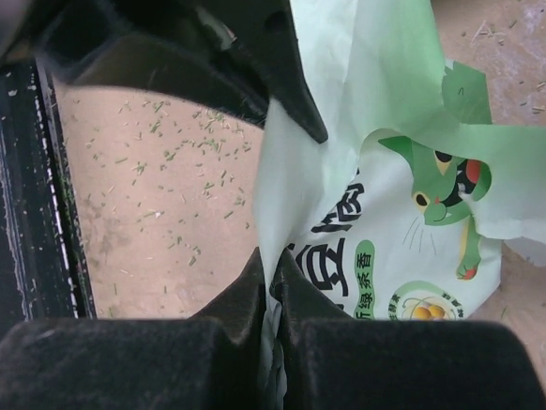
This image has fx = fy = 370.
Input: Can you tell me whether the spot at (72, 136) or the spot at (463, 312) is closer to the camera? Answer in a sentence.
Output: When the spot at (72, 136) and the spot at (463, 312) are compared by distance to the camera, the closer is the spot at (463, 312).
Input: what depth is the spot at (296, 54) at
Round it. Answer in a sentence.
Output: From where the picture was taken, the spot at (296, 54) is about 5 inches away.
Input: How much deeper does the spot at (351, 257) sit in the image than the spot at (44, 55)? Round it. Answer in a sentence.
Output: The camera's distance to the spot at (351, 257) is greater than its distance to the spot at (44, 55) by 4 inches.
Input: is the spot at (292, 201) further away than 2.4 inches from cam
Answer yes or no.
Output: yes
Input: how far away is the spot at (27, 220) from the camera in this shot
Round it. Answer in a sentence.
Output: From where the picture was taken, the spot at (27, 220) is about 16 inches away.
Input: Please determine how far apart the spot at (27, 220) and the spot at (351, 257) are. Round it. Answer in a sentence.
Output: The spot at (27, 220) and the spot at (351, 257) sit about 16 inches from each other.
